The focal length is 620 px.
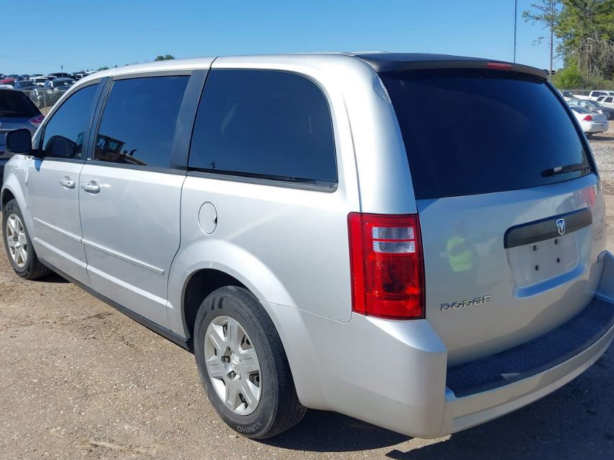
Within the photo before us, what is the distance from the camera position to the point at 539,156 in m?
3.00

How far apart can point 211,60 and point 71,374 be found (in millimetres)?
2121

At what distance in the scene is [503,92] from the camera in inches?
118

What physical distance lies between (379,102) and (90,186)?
2317mm

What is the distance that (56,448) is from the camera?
312cm

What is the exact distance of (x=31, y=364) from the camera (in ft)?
13.2

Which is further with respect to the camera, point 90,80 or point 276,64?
point 90,80

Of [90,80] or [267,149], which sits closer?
[267,149]

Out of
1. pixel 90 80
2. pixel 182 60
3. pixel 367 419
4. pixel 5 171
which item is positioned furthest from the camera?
pixel 5 171

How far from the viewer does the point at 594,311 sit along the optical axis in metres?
3.28

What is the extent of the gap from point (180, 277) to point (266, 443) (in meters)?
0.97

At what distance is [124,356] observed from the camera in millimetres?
4149

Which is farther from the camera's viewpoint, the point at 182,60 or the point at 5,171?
the point at 5,171

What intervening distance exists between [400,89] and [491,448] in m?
1.85

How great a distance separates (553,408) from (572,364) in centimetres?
78

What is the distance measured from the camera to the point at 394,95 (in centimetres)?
262

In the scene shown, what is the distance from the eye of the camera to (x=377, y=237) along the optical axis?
2.44 m

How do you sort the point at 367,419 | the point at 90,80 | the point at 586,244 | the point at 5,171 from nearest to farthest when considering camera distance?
1. the point at 367,419
2. the point at 586,244
3. the point at 90,80
4. the point at 5,171

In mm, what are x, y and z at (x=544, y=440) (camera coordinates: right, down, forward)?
(1218, 1080, 3227)

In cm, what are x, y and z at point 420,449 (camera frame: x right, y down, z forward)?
(57, 110, 314)

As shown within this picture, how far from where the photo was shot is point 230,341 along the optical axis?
3136 millimetres

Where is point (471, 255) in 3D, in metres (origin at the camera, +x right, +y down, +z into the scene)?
(0.67, 0.10, 2.54)

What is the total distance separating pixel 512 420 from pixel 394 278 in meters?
1.52
